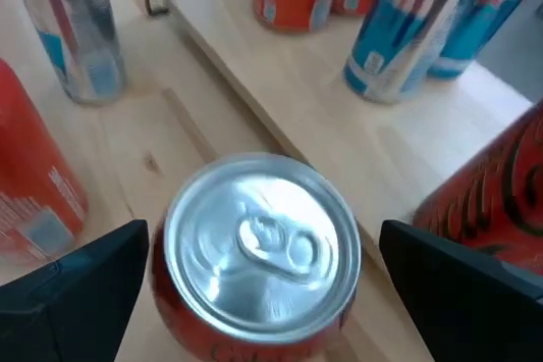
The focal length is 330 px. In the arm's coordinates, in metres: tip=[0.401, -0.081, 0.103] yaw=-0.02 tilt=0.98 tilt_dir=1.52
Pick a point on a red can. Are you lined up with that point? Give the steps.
Red can: pixel (0, 192)
Spot straight below the gripper: (273, 235)
Gap right in the picture ≈ -0.112 m
Gap up in the picture ≈ 0.026 m
Picture right, in the arm's axes = (cos(yaw), sin(yaw)) = (cos(-0.02), sin(-0.02)) = (1.000, -0.020)
Picture up, in the arm's axes = (-sin(yaw), cos(yaw)) = (0.020, 1.000)
Move = gap right * picture right + gap up * picture up = -0.112 * (1.000, -0.020) + 0.026 * (0.020, 1.000) = (-0.111, 0.028) m
New position = tip + move = (0.401, -0.081) + (-0.111, 0.028) = (0.290, -0.053) m
Distance to move = sqrt((-0.111)^2 + 0.028^2) = 0.114 m
Lined up (within 0.02 m)? 0.114 >= 0.02, so no
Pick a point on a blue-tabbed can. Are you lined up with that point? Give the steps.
Blue-tabbed can: pixel (408, 24)
Spot straight below the gripper: (273, 235)
Gap right in the picture ≈ 0.084 m
Gap up in the picture ≈ 0.133 m
Picture right, in the arm's axes = (cos(yaw), sin(yaw)) = (cos(-0.02), sin(-0.02)) = (1.000, -0.020)
Picture up, in the arm's axes = (-sin(yaw), cos(yaw)) = (0.020, 1.000)
Move = gap right * picture right + gap up * picture up = 0.084 * (1.000, -0.020) + 0.133 * (0.020, 1.000) = (0.087, 0.131) m
New position = tip + move = (0.401, -0.081) + (0.087, 0.131) = (0.488, 0.050) m
Distance to move = sqrt(0.087^2 + 0.131^2) = 0.157 m
Lined up (within 0.02 m)? 0.157 >= 0.02, so no
